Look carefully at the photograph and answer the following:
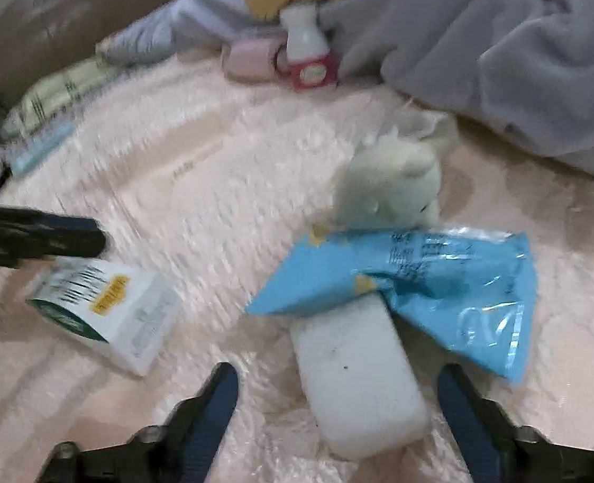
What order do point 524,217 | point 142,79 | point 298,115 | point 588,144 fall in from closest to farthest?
point 588,144 < point 524,217 < point 298,115 < point 142,79

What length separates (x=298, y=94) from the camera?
34.4cm

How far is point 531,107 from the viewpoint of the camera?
0.135m

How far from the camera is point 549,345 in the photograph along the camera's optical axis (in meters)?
0.106

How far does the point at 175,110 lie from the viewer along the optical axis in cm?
40.9

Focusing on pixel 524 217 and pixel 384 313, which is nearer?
pixel 384 313

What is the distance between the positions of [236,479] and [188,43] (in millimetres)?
790

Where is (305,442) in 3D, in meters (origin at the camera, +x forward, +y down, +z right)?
(0.113, 0.079, 0.002)

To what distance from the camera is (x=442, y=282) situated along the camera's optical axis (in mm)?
118

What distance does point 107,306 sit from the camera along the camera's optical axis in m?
0.143

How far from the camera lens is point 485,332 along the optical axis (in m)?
0.101

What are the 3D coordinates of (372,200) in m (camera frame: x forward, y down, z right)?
(0.150, -0.020, 0.035)

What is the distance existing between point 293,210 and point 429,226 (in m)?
0.091

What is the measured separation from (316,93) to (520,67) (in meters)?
0.237

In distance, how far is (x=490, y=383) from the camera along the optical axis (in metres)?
0.105

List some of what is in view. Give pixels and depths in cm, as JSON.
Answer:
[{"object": "small white plush toy", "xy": [392, 178], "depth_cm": 14.3}, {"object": "blue plastic wrapper", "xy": [425, 279], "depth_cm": 12.0}, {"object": "white foam block", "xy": [361, 385], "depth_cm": 10.2}]

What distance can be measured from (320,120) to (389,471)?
0.260m

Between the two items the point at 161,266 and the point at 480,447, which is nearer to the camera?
the point at 480,447
